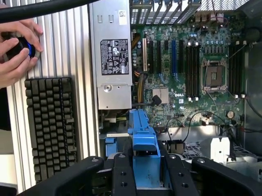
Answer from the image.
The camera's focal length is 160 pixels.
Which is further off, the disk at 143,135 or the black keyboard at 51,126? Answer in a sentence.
The black keyboard sits farther back.
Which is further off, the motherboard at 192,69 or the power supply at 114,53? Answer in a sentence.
The motherboard sits farther back.
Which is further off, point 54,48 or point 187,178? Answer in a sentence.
Point 54,48 sits farther back.
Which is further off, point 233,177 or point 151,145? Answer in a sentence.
Point 151,145 sits farther back.
